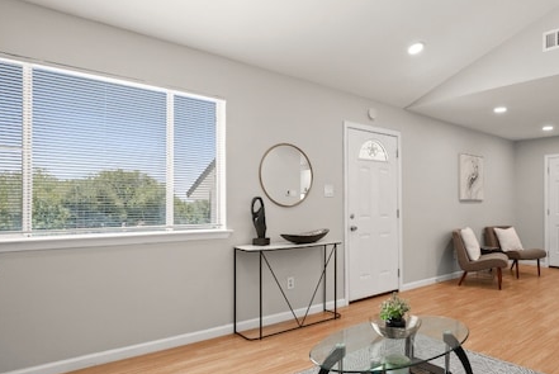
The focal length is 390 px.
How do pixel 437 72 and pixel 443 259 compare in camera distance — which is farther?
pixel 443 259

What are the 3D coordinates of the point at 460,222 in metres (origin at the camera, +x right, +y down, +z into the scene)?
(2.86, 0.56, 5.73)

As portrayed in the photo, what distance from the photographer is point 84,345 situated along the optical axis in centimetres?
294

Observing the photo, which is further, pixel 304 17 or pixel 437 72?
pixel 437 72

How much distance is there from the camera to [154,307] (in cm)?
320

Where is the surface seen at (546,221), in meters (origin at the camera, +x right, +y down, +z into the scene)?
(4.77, 0.61, 6.30)

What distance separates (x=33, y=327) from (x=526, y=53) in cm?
482

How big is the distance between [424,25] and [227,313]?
3175 mm

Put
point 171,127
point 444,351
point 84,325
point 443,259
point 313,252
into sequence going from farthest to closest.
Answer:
point 443,259, point 313,252, point 171,127, point 84,325, point 444,351

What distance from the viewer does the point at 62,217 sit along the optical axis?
301 cm

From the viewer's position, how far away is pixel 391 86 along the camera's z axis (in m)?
4.40

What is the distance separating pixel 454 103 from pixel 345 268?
244 centimetres

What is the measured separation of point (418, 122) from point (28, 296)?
4635mm

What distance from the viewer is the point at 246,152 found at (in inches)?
146

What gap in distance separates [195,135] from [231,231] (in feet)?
2.99

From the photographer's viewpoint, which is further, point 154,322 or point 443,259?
point 443,259

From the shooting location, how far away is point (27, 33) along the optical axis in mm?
2886

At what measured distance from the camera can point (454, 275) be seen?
5.59 metres

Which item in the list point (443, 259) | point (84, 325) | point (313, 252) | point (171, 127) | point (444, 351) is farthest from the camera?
point (443, 259)

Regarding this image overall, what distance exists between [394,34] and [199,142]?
2.05 metres

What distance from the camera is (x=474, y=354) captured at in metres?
2.73

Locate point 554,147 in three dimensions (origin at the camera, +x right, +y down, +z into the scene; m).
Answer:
(4.83, -0.70, 6.25)

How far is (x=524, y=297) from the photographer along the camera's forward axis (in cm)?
432
